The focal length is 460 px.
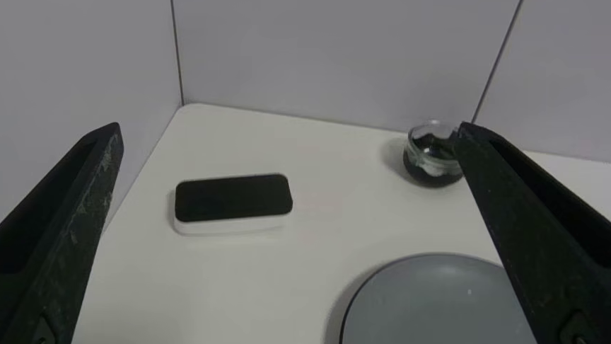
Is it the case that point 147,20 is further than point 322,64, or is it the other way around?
point 322,64

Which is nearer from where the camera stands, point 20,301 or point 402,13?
point 20,301

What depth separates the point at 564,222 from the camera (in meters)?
0.095

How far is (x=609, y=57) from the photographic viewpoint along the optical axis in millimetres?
537

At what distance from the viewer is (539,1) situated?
0.504m

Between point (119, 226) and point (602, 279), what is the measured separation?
1.572ft

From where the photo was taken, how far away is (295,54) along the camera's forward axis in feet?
1.935

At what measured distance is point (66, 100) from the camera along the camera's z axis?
37.2 cm

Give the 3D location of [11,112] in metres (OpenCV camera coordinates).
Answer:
(-0.217, -0.044, 0.309)

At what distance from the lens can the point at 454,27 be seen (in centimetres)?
53.9

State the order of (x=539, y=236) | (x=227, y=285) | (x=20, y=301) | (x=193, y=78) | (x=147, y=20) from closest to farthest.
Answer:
(x=20, y=301), (x=539, y=236), (x=227, y=285), (x=147, y=20), (x=193, y=78)

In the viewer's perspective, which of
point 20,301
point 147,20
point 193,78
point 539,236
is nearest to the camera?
point 20,301

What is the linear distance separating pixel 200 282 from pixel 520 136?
0.451 meters

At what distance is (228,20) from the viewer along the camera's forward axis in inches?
22.28

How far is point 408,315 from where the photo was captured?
43.9cm

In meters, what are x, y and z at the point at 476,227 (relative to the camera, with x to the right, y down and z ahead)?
(0.183, 0.059, 0.529)

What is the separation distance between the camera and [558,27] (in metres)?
0.520

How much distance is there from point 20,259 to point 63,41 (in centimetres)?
34.3

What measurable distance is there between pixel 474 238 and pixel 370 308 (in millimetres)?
161

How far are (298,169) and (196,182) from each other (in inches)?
5.32

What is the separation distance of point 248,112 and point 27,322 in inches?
23.41

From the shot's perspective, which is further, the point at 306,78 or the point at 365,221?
the point at 306,78

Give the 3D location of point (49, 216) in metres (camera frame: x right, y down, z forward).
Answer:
(-0.049, 0.009, 0.083)
